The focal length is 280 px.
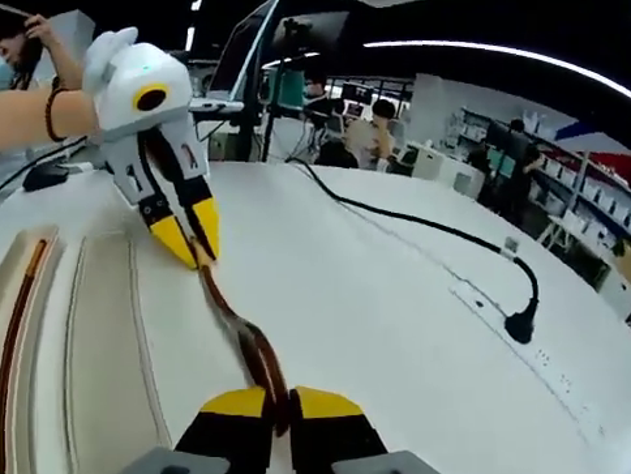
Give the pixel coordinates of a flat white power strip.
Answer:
(549,371)

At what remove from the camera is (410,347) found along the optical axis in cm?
17.5

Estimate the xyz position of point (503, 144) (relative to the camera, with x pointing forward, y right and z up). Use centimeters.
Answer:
(267.7, 234.3, 118.4)

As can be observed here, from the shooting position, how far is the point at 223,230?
0.269 meters

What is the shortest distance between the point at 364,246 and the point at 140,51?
28.2 cm

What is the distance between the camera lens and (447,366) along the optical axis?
16.4cm

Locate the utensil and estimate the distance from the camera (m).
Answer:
[239, 336], 0.152 m

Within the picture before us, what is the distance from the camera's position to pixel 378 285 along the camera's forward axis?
238 millimetres

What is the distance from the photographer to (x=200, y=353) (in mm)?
136

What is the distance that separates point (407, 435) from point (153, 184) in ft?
0.801

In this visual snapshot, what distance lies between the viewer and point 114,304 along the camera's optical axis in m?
0.146

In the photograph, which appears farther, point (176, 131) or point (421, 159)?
point (421, 159)

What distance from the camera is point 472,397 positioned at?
13.9cm

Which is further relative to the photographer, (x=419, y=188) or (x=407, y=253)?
(x=419, y=188)

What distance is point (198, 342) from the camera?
0.143 meters

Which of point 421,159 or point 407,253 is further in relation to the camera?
point 421,159

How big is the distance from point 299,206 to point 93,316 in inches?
11.01

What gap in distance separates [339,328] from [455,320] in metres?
0.114

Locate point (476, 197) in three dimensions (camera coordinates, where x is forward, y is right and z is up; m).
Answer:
(3.265, 2.195, 0.572)
